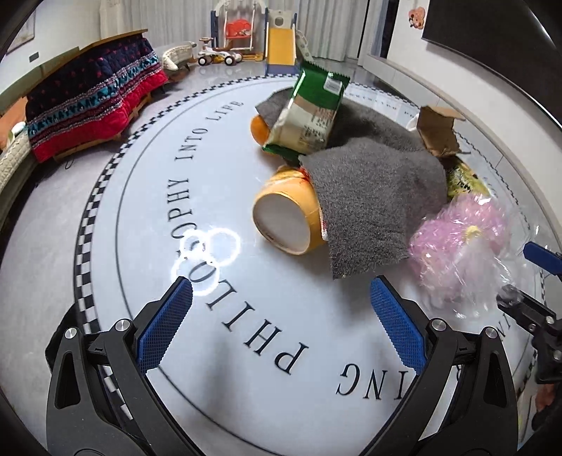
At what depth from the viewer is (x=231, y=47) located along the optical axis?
215.9cm

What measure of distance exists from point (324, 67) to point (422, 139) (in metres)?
2.96

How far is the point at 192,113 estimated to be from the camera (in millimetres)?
306

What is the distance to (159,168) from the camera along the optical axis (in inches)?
8.60

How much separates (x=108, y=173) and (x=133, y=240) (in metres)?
0.14

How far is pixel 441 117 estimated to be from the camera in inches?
7.09

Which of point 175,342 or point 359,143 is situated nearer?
point 175,342

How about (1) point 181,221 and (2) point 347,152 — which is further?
(1) point 181,221

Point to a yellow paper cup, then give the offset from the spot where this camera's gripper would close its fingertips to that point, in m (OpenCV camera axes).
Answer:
(288, 218), offset (0.004, -0.038, 0.014)

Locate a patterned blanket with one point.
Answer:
[91, 102]

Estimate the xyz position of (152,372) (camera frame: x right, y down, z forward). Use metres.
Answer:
(-0.088, 0.100, 0.100)

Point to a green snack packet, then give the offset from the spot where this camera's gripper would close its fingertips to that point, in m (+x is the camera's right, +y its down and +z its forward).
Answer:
[309,112], offset (0.023, -0.127, 0.033)

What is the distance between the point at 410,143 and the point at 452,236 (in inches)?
4.89

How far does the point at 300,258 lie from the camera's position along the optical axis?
16.5cm

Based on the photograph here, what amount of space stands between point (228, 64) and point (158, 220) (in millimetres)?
2776

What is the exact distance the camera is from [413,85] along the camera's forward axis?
48.80 inches

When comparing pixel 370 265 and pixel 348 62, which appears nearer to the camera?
pixel 370 265

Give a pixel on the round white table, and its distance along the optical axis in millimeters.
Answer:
(105, 246), 152 millimeters

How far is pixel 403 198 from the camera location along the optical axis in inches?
5.59

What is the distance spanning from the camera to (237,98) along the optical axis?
1.145ft

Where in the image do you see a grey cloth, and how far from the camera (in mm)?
(372, 196), 134 mm

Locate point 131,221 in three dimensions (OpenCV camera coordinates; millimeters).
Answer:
(-144, -2, 171)
